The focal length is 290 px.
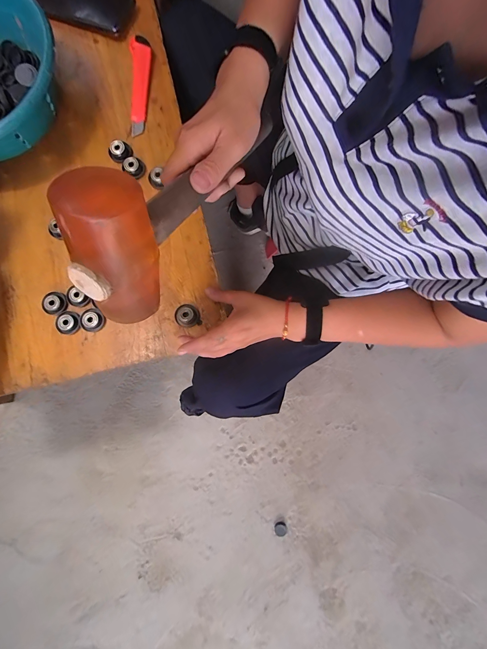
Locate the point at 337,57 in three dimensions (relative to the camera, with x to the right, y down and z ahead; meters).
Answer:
(0.075, -0.212, 0.227)

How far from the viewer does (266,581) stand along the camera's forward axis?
0.790 metres

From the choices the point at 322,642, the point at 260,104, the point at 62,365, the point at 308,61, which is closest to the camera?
the point at 308,61

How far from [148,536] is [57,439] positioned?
393 mm

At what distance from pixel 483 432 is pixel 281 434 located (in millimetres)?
666

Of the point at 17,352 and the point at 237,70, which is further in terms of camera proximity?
the point at 17,352

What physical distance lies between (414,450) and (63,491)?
3.505ft

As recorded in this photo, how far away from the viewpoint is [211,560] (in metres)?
0.802

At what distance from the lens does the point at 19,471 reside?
0.863m

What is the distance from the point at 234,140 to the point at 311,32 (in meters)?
0.097

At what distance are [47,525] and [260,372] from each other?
87.6 cm

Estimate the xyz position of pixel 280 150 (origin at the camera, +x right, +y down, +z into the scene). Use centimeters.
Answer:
(6.0, -28.3, 46.6)

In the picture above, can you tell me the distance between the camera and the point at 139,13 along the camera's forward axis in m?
0.473

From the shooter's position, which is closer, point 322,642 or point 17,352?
point 17,352

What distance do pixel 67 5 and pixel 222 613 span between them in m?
1.348

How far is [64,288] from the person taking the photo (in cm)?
41.6

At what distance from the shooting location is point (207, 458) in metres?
0.859

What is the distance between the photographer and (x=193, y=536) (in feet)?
2.670

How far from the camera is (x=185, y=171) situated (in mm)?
257

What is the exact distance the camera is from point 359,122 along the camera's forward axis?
232mm

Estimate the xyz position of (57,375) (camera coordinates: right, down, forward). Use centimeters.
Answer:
(-25.7, 7.0, 39.5)

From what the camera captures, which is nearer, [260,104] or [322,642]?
[260,104]

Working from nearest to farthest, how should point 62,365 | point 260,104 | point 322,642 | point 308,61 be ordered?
point 308,61 < point 260,104 < point 62,365 < point 322,642
